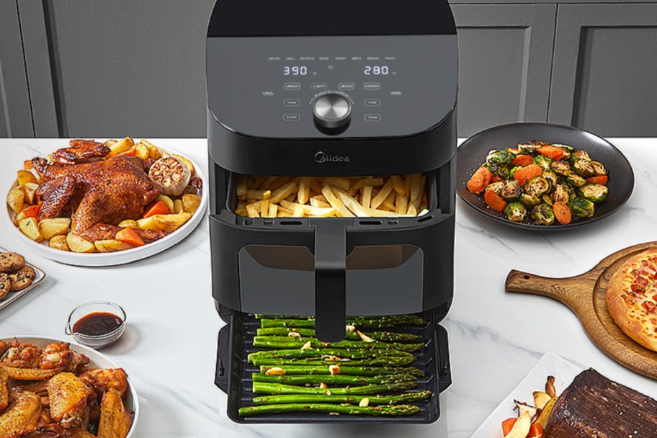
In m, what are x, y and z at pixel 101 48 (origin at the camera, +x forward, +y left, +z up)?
(3.39, 0.94, 0.71)

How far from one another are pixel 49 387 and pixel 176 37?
231 cm

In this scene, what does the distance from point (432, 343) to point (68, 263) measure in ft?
2.75

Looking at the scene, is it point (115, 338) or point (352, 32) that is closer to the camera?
point (352, 32)

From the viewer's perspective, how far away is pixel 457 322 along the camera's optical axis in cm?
161

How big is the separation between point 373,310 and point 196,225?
731 millimetres

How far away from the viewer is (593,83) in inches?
134

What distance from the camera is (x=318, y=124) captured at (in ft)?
3.93

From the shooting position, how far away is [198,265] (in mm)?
1773

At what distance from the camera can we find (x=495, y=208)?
1900 mm

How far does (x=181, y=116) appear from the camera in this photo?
3518 millimetres

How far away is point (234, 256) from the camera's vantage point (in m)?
1.23

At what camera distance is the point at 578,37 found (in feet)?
10.7

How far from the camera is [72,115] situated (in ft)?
11.6

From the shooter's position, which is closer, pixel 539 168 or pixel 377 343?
pixel 377 343

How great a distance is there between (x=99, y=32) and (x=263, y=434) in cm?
243

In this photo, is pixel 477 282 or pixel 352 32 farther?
pixel 477 282

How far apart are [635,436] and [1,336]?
110 cm

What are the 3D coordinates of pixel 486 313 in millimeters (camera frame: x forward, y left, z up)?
(1633, -316, -189)

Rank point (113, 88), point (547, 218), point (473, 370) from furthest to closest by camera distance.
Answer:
point (113, 88), point (547, 218), point (473, 370)

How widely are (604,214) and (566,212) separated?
0.09 m

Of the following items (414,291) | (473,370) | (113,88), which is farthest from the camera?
(113,88)

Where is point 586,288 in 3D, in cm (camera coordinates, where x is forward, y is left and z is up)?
(167, -53, -14)
